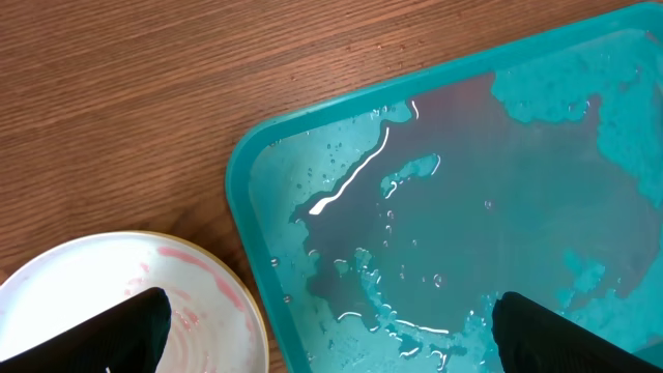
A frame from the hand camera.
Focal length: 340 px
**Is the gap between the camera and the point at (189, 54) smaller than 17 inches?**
Yep

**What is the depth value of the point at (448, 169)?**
About 11 inches

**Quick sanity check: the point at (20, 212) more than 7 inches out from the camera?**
Yep

